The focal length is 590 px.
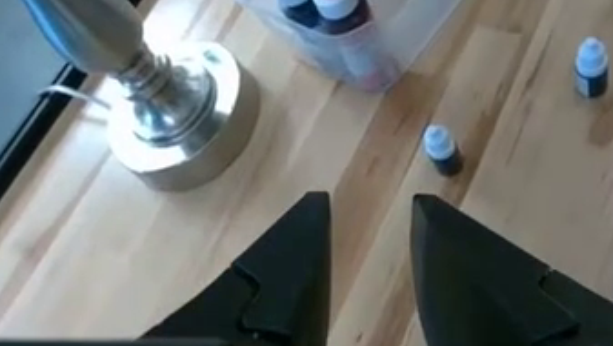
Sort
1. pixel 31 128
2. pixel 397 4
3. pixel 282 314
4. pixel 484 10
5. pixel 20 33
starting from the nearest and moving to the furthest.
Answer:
pixel 282 314 < pixel 484 10 < pixel 397 4 < pixel 31 128 < pixel 20 33

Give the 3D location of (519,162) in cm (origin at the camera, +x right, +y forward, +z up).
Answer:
(13.9, 38.1, 0.7)

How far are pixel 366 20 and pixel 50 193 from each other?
0.338 meters

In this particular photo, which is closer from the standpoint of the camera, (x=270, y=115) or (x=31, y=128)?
(x=270, y=115)

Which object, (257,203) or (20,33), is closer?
(257,203)

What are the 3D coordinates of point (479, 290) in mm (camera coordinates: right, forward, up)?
(21, 73, -14)

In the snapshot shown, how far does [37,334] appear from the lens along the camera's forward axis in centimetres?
47.8

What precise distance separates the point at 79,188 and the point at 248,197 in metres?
0.177

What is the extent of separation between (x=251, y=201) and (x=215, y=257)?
0.049 m

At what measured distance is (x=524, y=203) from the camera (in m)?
0.369

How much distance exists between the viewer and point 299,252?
81 mm

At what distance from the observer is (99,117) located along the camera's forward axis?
0.568 metres

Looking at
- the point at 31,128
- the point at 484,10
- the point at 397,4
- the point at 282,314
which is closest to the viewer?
the point at 282,314

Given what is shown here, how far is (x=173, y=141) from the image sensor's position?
459mm

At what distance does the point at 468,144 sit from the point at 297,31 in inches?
5.58

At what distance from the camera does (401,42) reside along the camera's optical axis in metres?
0.426

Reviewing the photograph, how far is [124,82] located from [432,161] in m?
0.232

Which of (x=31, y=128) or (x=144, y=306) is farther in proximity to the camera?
(x=31, y=128)

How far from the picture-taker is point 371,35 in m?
0.399

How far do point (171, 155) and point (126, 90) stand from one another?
0.060 m

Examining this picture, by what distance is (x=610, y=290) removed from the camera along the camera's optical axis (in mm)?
329

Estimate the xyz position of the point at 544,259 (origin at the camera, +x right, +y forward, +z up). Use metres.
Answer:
(0.142, 0.351, -0.051)

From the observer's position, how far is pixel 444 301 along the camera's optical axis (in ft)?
0.287
